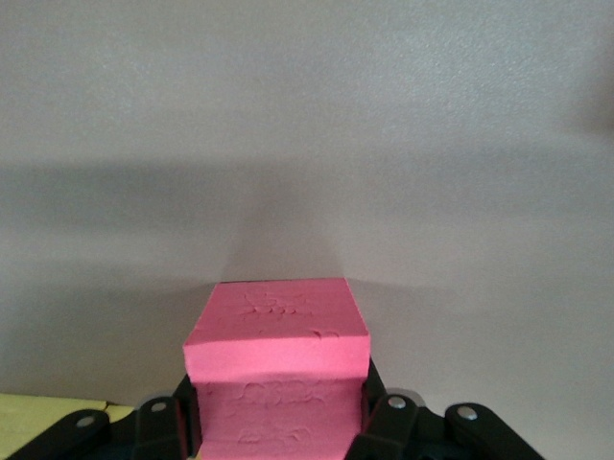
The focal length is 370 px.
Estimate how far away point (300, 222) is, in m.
0.169
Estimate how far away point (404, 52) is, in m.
0.151
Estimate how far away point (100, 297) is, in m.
0.178
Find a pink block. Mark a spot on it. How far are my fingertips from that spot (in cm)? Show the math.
Where the fingertips would meet: pixel (284, 366), depth ≈ 16.4 cm
Pink block: pixel (275, 350), depth ≈ 12.2 cm
Forward = object depth − fingertip depth = 12.2 − 16.4 = -4.2 cm
Right of the fingertips ≈ 0.0 cm
Down from the fingertips ≈ -2.1 cm
Distance = √(forward² + right² + down²) = √((-4.2)² + 0.0² + (-2.1)²) = 4.7 cm
